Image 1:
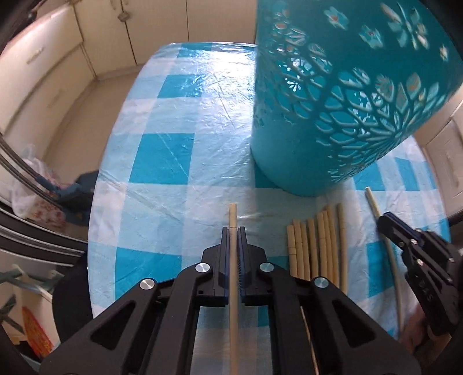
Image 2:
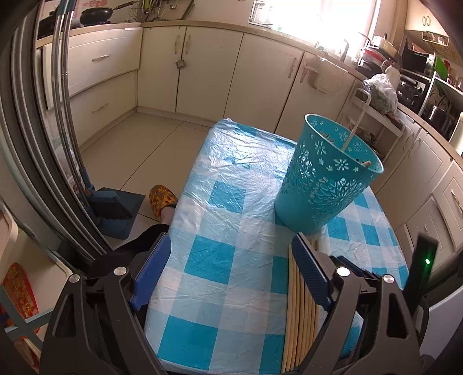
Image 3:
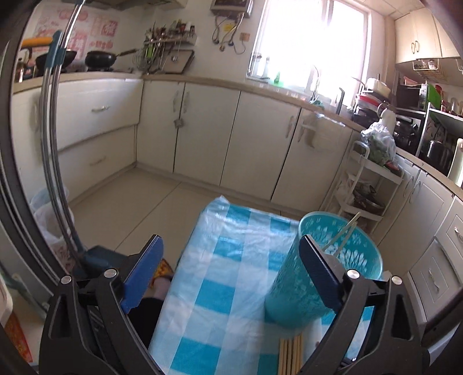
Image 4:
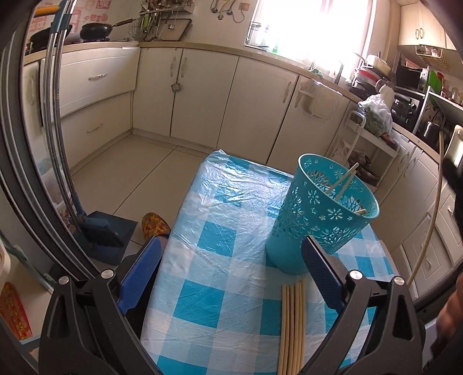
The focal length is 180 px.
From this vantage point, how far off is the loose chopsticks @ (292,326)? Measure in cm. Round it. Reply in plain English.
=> Its depth is about 18 centimetres.
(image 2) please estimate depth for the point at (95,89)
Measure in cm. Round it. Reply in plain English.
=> Its depth is about 69 centimetres.
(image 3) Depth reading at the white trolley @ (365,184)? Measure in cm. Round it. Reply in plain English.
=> The camera is 92 centimetres from the white trolley @ (365,184).
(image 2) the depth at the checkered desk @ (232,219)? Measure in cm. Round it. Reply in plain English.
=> Close to 26 centimetres.
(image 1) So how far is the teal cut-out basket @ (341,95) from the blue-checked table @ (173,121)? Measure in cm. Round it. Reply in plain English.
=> Around 16 centimetres, point to point.
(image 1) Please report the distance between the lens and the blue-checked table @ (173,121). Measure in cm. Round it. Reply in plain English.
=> The depth is 17 centimetres.
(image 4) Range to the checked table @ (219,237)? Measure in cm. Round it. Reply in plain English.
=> 28 centimetres or so.
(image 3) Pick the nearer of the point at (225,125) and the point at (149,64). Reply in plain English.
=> The point at (225,125) is nearer.
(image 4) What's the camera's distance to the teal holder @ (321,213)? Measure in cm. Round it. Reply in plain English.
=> About 17 centimetres from the camera.
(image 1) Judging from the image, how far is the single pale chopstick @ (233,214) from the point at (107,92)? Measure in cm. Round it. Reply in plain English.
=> The distance is about 123 centimetres.
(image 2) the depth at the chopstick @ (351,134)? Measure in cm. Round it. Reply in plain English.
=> 23 centimetres, roughly.
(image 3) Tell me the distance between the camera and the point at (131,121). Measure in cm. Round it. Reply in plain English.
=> Its depth is about 106 centimetres.
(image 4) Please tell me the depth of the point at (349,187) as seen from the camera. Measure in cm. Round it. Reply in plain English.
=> Looks like 24 centimetres.
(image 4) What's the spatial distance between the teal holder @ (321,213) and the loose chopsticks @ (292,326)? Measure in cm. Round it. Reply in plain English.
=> Around 16 centimetres, point to point.
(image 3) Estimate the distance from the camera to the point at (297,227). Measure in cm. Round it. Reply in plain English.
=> Somewhere near 44 centimetres.
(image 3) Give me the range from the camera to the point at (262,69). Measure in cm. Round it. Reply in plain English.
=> That's 132 centimetres.
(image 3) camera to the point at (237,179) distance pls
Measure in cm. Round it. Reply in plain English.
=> Estimated at 121 centimetres.
